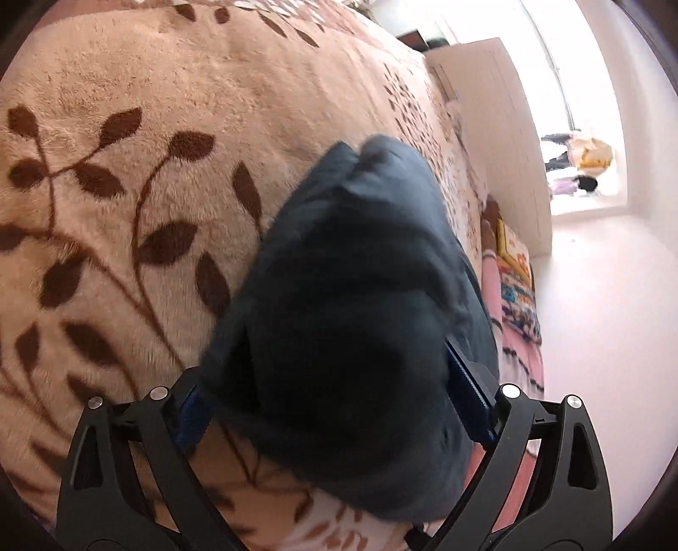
est. distance the white headboard @ (x=499, y=127) to the colourful pillow @ (x=516, y=288):
109 cm
deeper object, the white headboard @ (x=499, y=127) vs the colourful pillow @ (x=516, y=288):
the white headboard
point (x=522, y=152) camera range:
130 cm
which nearer point (x=460, y=79) vs point (x=304, y=155):
point (x=304, y=155)
